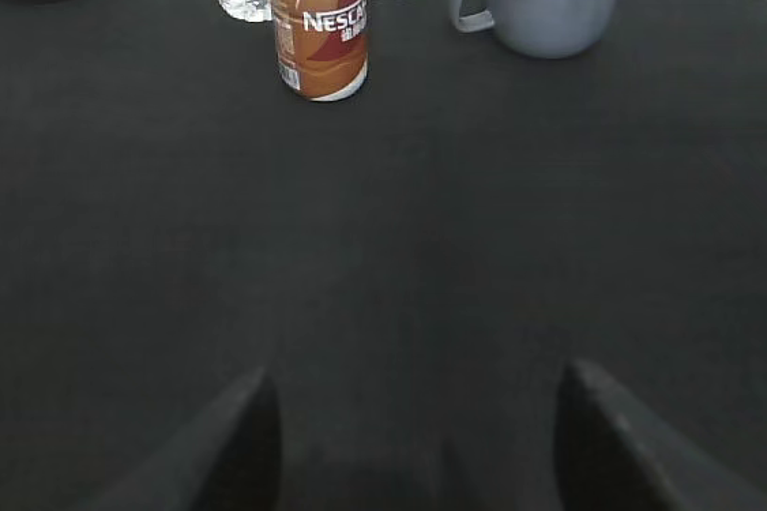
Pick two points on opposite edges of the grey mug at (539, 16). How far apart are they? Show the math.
Physical size ≈ 9.8 cm
Edge pixels: (450, 16), (611, 16)
Size in pixels = 611 - 450 = 161 px
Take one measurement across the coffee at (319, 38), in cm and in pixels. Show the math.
Physical size ≈ 4.7 cm
Edge pixels: (275, 38), (365, 38)
Size in pixels = 365 - 275 = 90 px
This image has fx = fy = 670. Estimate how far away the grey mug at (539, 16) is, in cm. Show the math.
Depth = focal length * physical size / size in pixels = 670 * 9.8 / 161 = 40.8 cm
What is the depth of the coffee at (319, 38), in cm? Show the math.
Depth = focal length * physical size / size in pixels = 670 * 4.7 / 90 = 35.0 cm
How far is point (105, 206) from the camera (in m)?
0.331
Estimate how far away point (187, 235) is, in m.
0.321
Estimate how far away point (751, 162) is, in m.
0.359
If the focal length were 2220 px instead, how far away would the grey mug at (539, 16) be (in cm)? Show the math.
Depth = focal length * physical size / size in pixels = 2220 * 9.8 / 161 = 135.1 cm
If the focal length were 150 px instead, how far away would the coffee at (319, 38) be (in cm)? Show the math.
Depth = focal length * physical size / size in pixels = 150 * 4.7 / 90 = 7.8 cm
